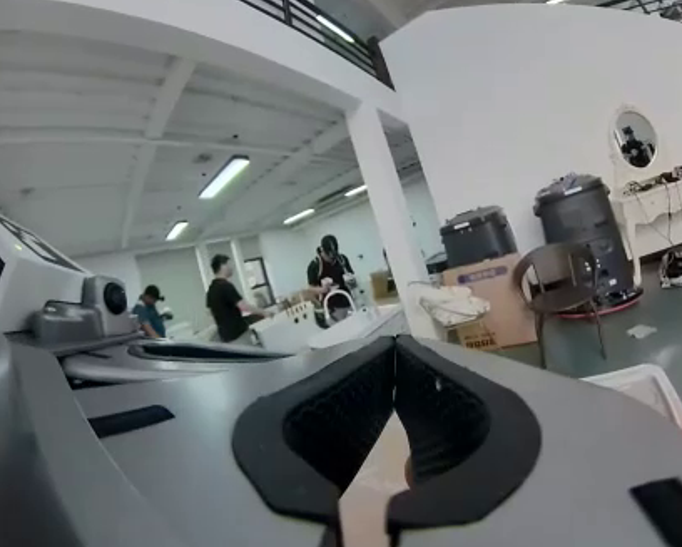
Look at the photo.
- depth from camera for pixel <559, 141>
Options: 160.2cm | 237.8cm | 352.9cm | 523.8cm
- 160.2cm
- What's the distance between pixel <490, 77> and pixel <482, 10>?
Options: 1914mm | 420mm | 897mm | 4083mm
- 897mm
